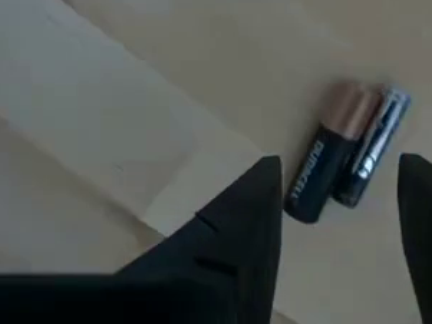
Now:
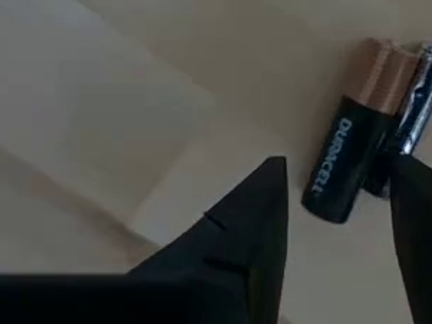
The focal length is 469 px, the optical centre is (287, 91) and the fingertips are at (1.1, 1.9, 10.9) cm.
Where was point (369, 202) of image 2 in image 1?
[336, 208]
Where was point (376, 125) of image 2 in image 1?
[341, 149]
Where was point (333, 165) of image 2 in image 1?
[308, 178]
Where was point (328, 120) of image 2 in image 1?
[306, 141]
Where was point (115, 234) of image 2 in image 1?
[128, 223]
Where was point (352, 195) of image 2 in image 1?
[321, 202]
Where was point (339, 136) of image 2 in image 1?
[313, 155]
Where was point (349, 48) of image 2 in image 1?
[324, 86]
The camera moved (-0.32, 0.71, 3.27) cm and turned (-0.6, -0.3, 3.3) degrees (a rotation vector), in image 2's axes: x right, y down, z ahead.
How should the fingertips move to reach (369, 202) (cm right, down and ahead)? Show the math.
Same point in image 1: (336, 208)
Lens distortion: small
Corrected for the turn = (336, 208) rotated by (0.6, 0.3, -3.3) degrees = (345, 200)
Disparity in x = 345 - 369 = -24 px
Pixels from centre = 345 - 287 = 58 px
Depth = (focal length * move right - pixels from centre * move ahead) / disparity = (469 * (-0.32) - 58 * 3.27) / (-24) = (-150.08 - 189.66) / (-24) = -339.74 / (-24) = 14.2 cm
Right of the camera = (x - centre x) * depth / focal length = (369 - 287) * 14.2 / 469 = 2.5 cm
Down from the camera = (y - centre y) * depth / focal length = (202 - 91) * 14.2 / 469 = 3.4 cm
From the fingertips = (right, down, depth) - fingertips = (2.5, 3.4, 14.2) - (1.1, 1.9, 10.9) = (1.4, 1.5, 3.3) cm
If I closed now, would that point be between the fingertips? no
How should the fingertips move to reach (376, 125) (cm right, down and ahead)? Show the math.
Same point in image 1: (341, 149)
Lens distortion: small
Corrected for the turn = (341, 149) rotated by (0.6, 0.3, -3.3) degrees = (347, 141)
Disparity in x = 347 - 376 = -29 px
Pixels from centre = 347 - 287 = 60 px
Depth = (focal length * move right - pixels from centre * move ahead) / disparity = (469 * (-0.32) - 60 * 3.27) / (-29) = (-150.08 - 196.2) / (-29) = -346.28 / (-29) = 11.9 cm
Right of the camera = (x - centre x) * depth / focal length = (376 - 287) * 11.9 / 469 = 2.3 cm
Down from the camera = (y - centre y) * depth / focal length = (125 - 91) * 11.9 / 469 = 0.9 cm
From the fingertips = (right, down, depth) - fingertips = (2.3, 0.9, 11.9) - (1.1, 1.9, 10.9) = (1.2, -1.0, 1.0) cm
If I closed now, would that point be between the fingertips? maybe
